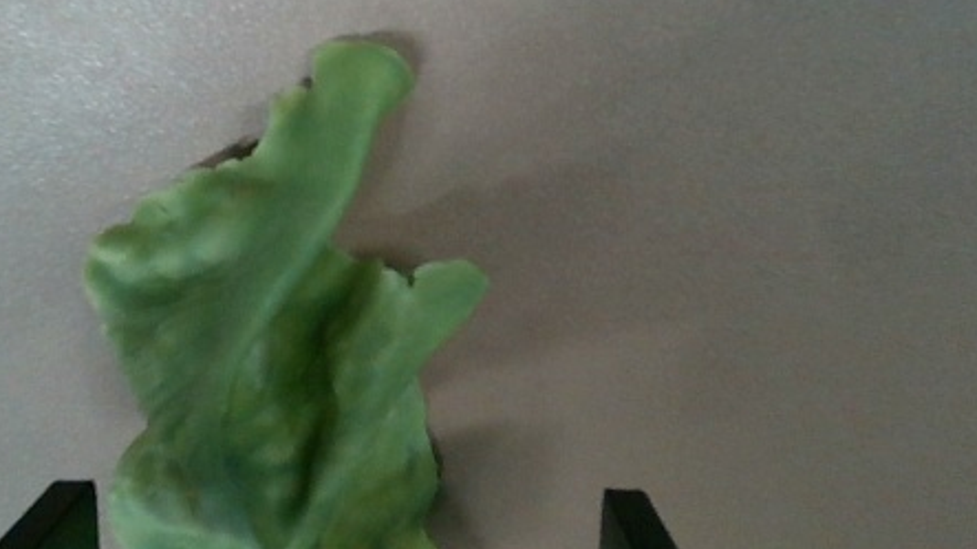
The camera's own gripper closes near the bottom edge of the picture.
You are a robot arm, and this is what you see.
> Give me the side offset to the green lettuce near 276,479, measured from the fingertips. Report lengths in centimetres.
Left by 1.1 centimetres.
